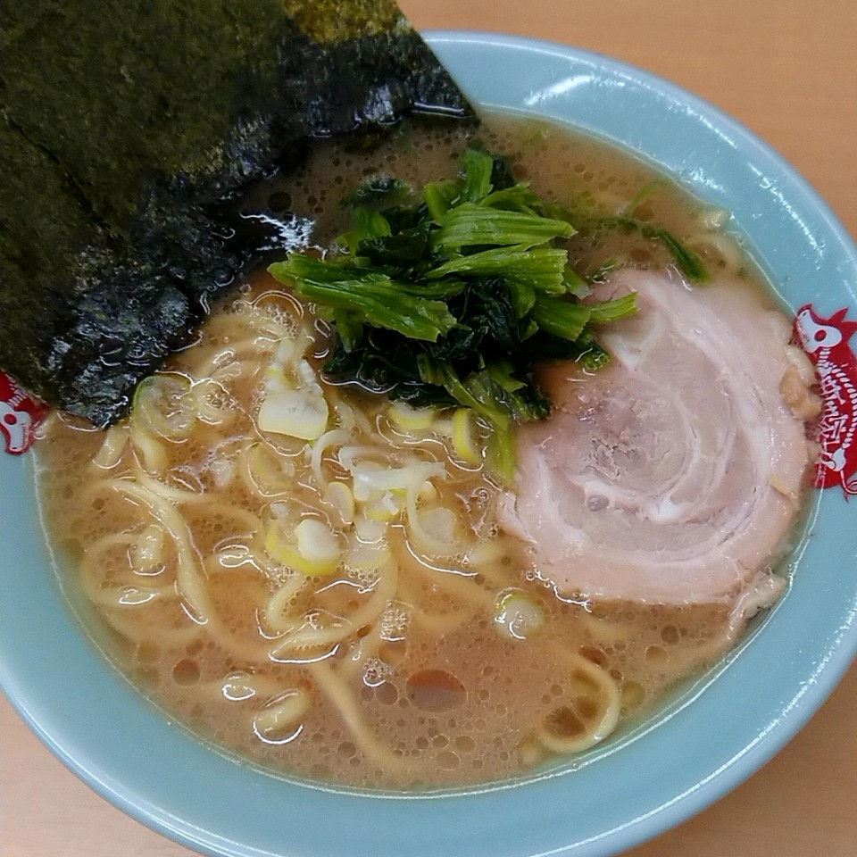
**Tell me if the spinach would slide into a 1 inch opening without touching the sides. Return a boolean.**
false

**Can I get the width of the chashu pork slice, in inches? No need to be exact.**
3 inches

**What distance is the spinach from the camera at, in inches? No need to be exact.**
10 inches

